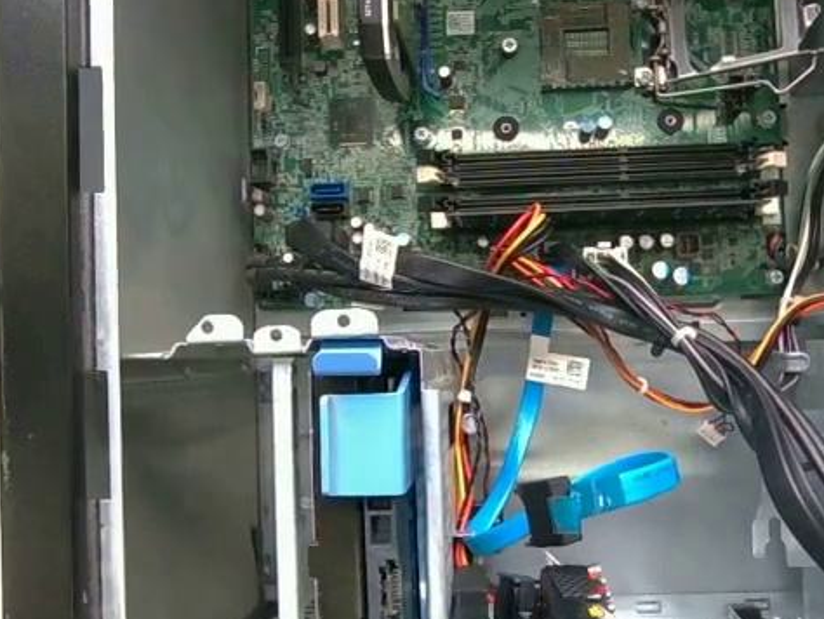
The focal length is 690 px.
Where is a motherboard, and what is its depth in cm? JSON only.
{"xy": [466, 65], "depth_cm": 32.0}
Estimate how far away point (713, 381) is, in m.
0.24
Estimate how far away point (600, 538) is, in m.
0.33
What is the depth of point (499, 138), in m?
0.32
